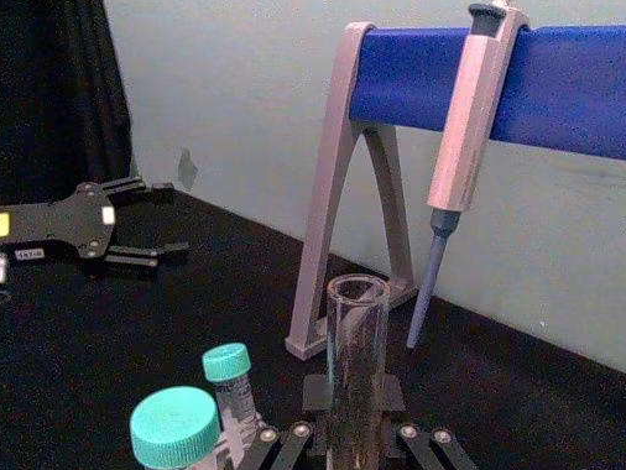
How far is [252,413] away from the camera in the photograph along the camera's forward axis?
245mm

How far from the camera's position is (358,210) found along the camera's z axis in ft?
1.883

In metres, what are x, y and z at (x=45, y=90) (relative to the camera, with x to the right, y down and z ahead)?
(-0.495, -0.267, 0.911)

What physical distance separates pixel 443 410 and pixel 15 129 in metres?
0.895

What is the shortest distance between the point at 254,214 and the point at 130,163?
1.326ft

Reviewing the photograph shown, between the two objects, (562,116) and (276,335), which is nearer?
(562,116)

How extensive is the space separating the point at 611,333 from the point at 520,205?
0.129 metres

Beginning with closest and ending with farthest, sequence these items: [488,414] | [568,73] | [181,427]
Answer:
[181,427], [568,73], [488,414]

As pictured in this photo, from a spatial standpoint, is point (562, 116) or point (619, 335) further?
point (619, 335)

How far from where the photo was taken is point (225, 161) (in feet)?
2.470

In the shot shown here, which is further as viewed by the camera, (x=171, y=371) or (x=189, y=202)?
(x=189, y=202)

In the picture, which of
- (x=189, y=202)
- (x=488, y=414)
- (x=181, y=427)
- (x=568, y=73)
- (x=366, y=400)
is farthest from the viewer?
(x=189, y=202)

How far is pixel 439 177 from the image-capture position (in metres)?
0.287

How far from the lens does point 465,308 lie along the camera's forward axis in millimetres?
488

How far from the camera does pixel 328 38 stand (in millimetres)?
531

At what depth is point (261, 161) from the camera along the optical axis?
0.686 metres

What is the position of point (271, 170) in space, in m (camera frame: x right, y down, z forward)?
(-0.057, -0.090, 0.675)

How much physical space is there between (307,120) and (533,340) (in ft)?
1.153

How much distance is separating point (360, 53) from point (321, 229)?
13.8 centimetres

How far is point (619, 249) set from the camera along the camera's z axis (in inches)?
14.62

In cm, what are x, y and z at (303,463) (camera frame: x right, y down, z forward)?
(-0.2, 6.1, 13.0)

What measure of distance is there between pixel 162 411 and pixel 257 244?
45.8cm

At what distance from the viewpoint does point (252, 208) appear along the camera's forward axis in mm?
736
